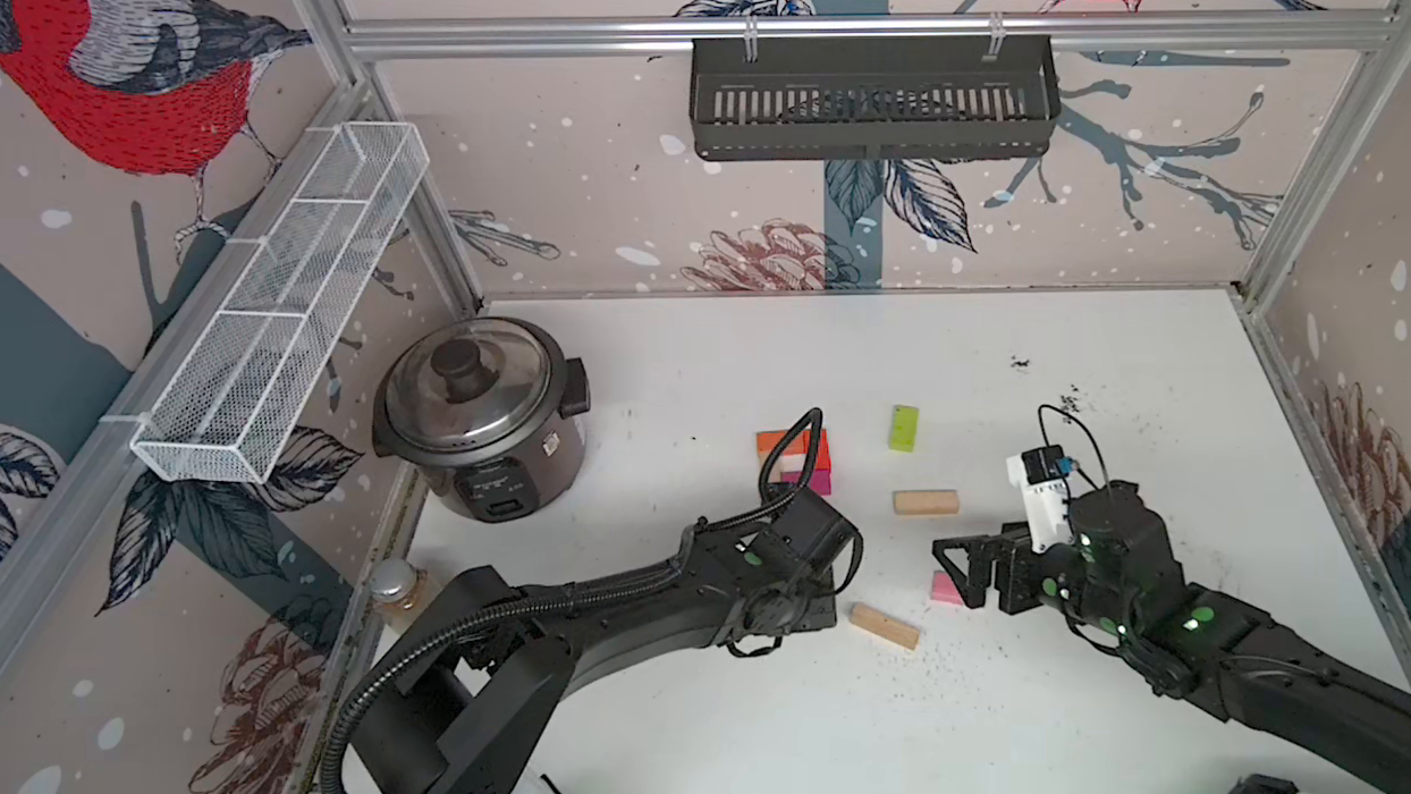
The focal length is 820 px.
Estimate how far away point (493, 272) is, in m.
1.25
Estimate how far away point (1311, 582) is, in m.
0.94
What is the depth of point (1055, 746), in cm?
83.3
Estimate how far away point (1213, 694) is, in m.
0.59
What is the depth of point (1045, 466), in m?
0.74
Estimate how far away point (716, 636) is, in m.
0.62
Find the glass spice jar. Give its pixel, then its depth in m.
(391, 579), 0.840 m
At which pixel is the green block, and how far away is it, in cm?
(904, 421), 109.0 cm
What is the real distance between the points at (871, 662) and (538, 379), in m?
0.48
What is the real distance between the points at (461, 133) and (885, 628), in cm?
81.9
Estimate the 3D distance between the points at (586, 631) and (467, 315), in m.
0.91
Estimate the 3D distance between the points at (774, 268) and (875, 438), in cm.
33.4
